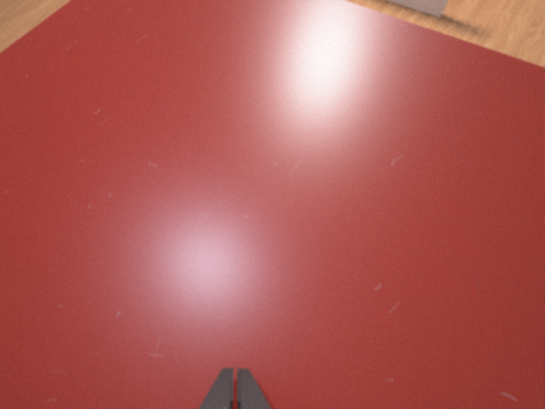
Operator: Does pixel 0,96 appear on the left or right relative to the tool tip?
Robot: Going by the photo, left.
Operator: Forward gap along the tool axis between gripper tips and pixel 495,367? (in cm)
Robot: Roughly 0.5 cm ahead of the tips.
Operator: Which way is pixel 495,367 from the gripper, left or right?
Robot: Looks like right.
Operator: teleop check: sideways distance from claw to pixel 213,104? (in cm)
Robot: It's 1.7 cm left.
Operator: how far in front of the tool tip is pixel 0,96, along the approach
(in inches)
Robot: Estimated 5.5 in.
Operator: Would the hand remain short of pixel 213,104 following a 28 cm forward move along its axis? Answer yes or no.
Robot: no
